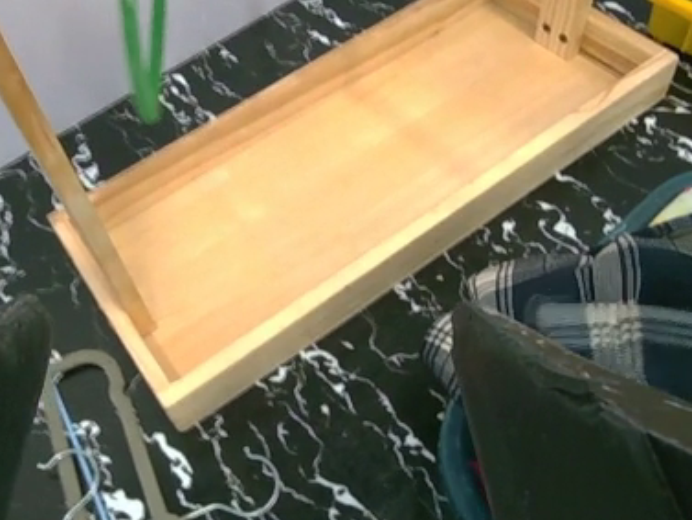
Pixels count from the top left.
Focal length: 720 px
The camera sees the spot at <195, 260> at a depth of 658 millimeters.
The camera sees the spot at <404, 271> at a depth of 633 millimeters.
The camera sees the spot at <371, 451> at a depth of 560 millimeters.
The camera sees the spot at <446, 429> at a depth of 483 millimeters.
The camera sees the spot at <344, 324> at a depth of 620 millimeters.
